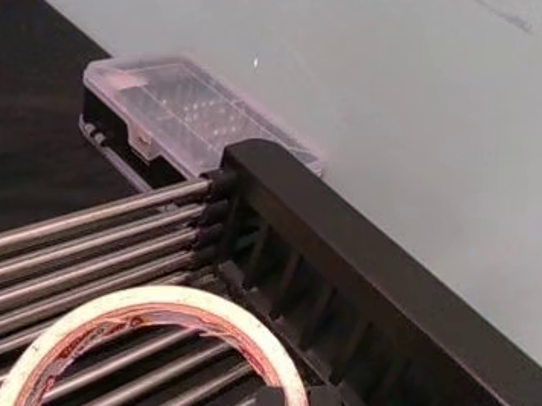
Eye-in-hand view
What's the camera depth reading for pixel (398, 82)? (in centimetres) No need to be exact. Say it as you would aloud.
thirty-four centimetres
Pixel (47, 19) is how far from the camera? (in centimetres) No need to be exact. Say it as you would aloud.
fifty-eight centimetres
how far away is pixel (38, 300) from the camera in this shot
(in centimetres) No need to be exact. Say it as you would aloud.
twenty-seven centimetres
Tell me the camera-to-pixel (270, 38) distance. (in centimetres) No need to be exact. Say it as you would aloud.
forty-one centimetres
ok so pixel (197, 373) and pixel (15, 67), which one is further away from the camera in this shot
pixel (15, 67)
